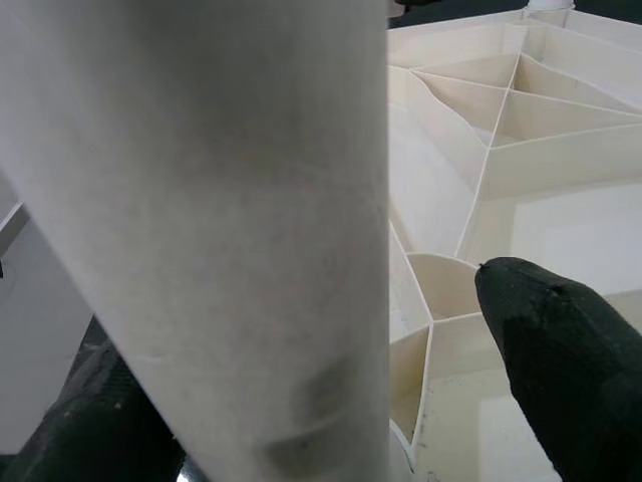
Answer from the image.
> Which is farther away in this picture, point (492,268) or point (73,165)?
point (492,268)
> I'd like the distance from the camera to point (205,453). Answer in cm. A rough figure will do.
7
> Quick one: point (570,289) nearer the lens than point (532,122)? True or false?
true
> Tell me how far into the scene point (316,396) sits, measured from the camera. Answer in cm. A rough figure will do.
6
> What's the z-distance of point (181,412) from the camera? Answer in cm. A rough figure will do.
6
